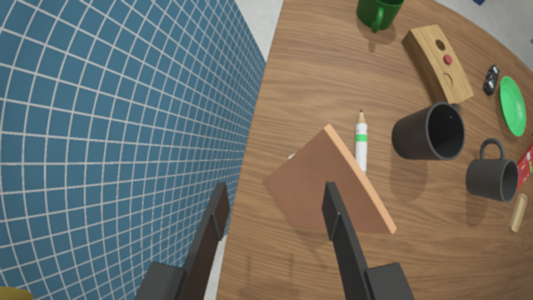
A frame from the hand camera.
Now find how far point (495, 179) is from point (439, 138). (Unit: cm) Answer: 13 cm
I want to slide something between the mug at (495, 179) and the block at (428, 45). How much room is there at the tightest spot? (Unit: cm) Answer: 8 cm
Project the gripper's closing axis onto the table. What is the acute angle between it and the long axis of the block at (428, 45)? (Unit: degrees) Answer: 70°
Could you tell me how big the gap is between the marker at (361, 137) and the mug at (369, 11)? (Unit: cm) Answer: 13 cm
